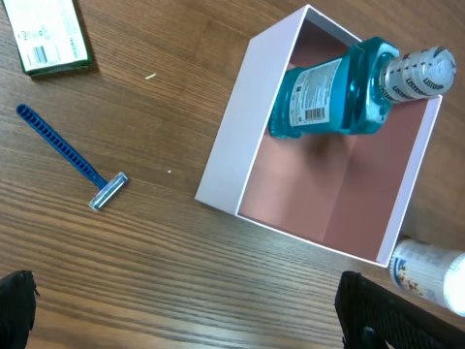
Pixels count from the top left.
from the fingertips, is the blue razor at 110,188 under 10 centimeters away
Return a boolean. False
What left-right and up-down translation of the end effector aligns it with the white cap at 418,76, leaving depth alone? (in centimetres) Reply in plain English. 15.4 centimeters right and 4.0 centimeters up, then it's aligned.
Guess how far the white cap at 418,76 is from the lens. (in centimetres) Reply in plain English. Its depth is about 20.7 centimeters.
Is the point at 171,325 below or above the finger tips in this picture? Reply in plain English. In the picture, the point at 171,325 is below the finger tips.
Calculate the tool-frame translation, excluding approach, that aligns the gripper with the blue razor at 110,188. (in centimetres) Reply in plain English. The in-plane displacement from the gripper axis to the blue razor at 110,188 amounts to 7.3 centimeters left and 7.1 centimeters down.
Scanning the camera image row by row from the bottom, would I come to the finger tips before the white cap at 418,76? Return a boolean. True.
